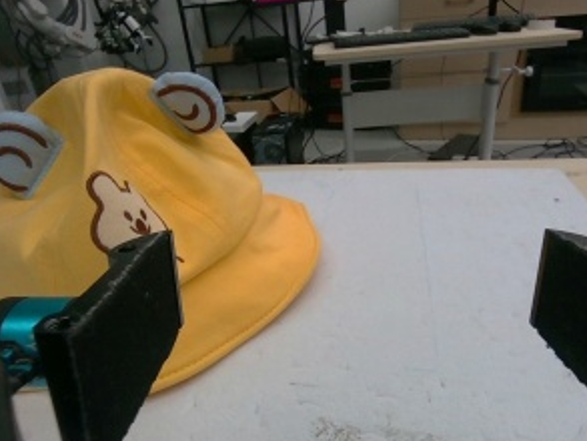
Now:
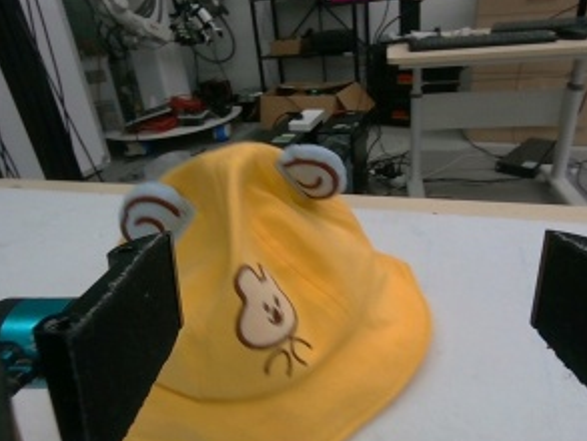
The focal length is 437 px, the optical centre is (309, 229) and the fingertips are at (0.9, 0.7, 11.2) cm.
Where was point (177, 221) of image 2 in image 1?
[43, 151]
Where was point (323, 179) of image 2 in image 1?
[199, 108]
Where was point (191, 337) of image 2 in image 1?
[44, 247]
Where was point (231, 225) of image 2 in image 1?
[87, 135]
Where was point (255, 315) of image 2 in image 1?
[113, 221]
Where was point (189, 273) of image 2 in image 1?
[53, 194]
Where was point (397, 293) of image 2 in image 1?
[288, 225]
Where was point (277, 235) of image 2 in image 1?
[150, 159]
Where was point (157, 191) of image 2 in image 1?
[17, 118]
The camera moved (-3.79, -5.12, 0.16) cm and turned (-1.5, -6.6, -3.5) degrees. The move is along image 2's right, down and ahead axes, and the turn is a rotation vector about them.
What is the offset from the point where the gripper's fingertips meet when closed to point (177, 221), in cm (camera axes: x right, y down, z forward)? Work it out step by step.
Match in image 1: (43, 151)
Lens distortion: small
With the camera's turn undone = (43, 151) rotated by (1.5, 6.6, 3.5) degrees = (112, 130)
Parallax in y = 130 - 221 = -91 px
Pixels from centre = 130 - 229 = -99 px
Depth = (focal length · move down - pixels from centre · move ahead) / parallax = (437 · (-5.12) - (-99) · 0.16) / (-91) = (-2237.44 - (-15.84)) / (-91) = -2221.6 / (-91) = 24.4 cm
Right of the camera = (x - centre x) · depth / focal length = (177 - 309) · 24.4 / 437 = -7.4 cm
Down from the camera = (y - centre y) · depth / focal length = (221 - 229) · 24.4 / 437 = -0.4 cm
Offset = (right, down, depth) - fingertips = (-7.4, -0.4, 24.4) - (0.9, 0.7, 11.2) = (-8.3, -1.1, 13.2) cm
Between the fingers? no
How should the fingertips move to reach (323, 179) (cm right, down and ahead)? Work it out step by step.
Match in image 1: (199, 108)
Lens distortion: small
With the camera's turn undone = (199, 108) rotated by (1.5, 6.6, 3.5) degrees = (258, 93)
Parallax in y = 93 - 179 = -86 px
Pixels from centre = 93 - 229 = -136 px
Depth = (focal length · move down - pixels from centre · move ahead) / parallax = (437 · (-5.12) - (-136) · 0.16) / (-86) = (-2237.44 - (-21.76)) / (-86) = -2215.68 / (-86) = 25.8 cm
Right of the camera = (x - centre x) · depth / focal length = (323 - 309) · 25.8 / 437 = 0.8 cm
Down from the camera = (y - centre y) · depth / focal length = (179 - 229) · 25.8 / 437 = -3.0 cm
Offset = (right, down, depth) - fingertips = (0.8, -3.0, 25.8) - (0.9, 0.7, 11.2) = (-0.1, -3.7, 14.6) cm
Between the fingers? no
